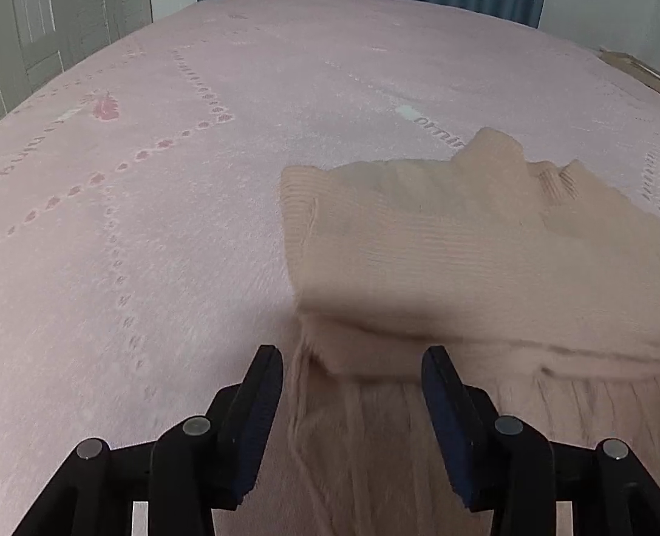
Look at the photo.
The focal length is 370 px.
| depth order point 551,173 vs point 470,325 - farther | Point 551,173 |
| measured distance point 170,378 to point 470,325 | 14.7 cm |
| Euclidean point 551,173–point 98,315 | 36.8 cm |
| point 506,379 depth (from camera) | 16.4 cm |
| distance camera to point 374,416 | 15.5 cm |
